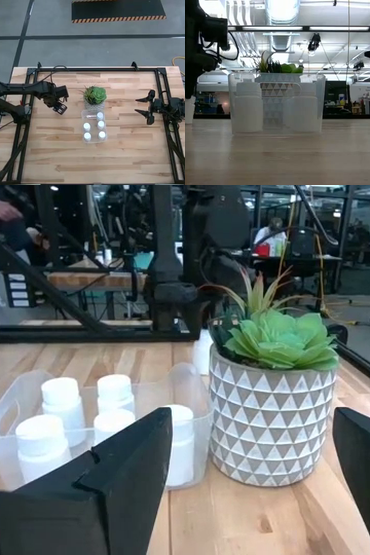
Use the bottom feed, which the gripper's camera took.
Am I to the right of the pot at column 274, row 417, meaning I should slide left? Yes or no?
no
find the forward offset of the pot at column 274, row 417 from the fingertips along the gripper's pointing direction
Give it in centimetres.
17.5
